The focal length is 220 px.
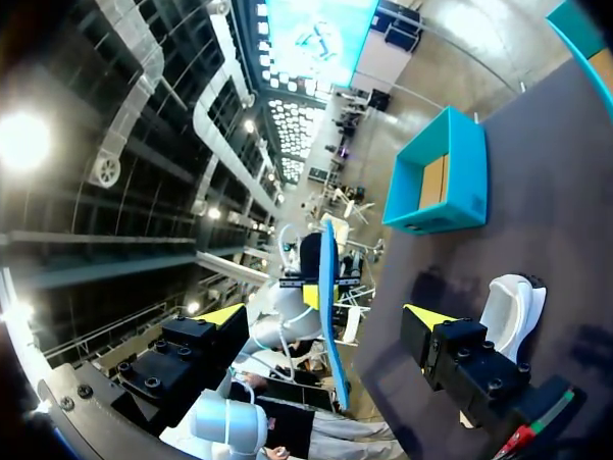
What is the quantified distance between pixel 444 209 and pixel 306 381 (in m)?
3.621

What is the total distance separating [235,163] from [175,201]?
2.443 metres

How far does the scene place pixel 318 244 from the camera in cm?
36.8

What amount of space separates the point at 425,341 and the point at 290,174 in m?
7.933

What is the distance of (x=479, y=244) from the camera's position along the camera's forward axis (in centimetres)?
38.8

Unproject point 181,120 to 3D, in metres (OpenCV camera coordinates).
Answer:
(-3.281, -2.760, 4.310)

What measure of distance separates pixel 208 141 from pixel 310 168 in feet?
11.422

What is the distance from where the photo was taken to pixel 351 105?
6.291 m

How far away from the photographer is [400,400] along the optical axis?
0.443 m

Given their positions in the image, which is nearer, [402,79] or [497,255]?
[497,255]

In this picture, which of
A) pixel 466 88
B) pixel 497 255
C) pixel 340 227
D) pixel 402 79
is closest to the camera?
pixel 497 255

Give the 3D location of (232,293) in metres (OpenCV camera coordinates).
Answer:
(-2.814, 2.341, 7.474)

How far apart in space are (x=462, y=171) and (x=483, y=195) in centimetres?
8.7

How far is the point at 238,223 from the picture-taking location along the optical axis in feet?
25.194

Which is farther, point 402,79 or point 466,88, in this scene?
point 402,79

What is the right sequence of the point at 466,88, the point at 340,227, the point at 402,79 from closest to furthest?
the point at 466,88, the point at 340,227, the point at 402,79

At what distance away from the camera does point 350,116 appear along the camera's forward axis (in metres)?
6.481

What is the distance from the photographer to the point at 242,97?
584.1cm

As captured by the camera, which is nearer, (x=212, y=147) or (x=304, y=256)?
(x=304, y=256)

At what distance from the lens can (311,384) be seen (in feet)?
9.438

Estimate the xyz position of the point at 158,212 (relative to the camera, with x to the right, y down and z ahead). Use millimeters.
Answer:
(-3985, -459, 4765)

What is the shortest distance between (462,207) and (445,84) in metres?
2.902

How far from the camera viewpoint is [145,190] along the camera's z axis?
4.078 meters
